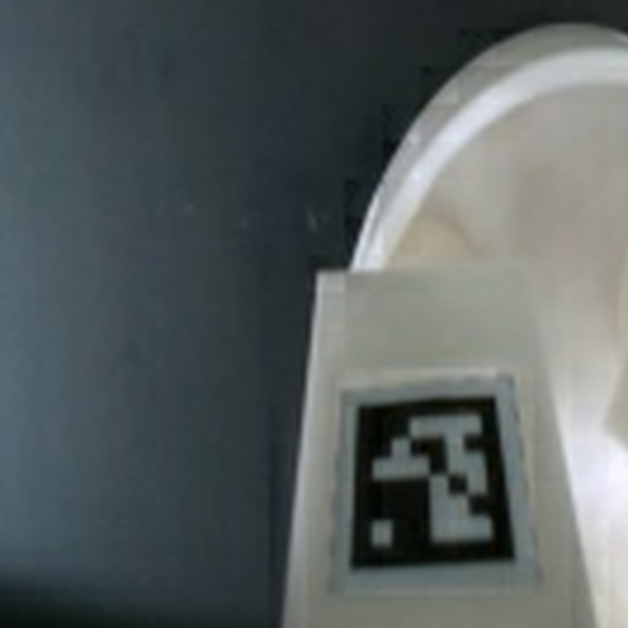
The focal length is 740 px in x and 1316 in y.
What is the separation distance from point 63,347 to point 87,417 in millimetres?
11

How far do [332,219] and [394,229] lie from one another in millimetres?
18

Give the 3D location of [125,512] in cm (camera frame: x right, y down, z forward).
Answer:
(-4.4, 2.6, 18.2)

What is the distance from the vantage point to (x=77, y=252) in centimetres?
17.4

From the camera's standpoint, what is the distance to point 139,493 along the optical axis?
181 millimetres

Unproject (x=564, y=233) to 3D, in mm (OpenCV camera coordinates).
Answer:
(54, -10, 156)

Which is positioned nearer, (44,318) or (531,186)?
(531,186)

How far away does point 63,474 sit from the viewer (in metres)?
0.182

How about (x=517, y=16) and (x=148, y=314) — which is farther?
(x=148, y=314)

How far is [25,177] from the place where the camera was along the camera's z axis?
0.173 m

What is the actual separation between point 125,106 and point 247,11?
30mm

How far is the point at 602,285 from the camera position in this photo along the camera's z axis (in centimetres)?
15.6

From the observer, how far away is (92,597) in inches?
7.33

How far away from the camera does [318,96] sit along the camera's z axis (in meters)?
0.162

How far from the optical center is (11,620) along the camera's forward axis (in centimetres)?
19.0

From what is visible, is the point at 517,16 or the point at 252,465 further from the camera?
the point at 252,465

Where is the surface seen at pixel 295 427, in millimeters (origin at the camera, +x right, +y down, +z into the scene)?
(-4, 15, 173)

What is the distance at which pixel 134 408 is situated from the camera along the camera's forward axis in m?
0.178

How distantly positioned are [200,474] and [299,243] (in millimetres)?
40

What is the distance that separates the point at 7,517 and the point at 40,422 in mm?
16

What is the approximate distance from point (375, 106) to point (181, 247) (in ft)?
0.154
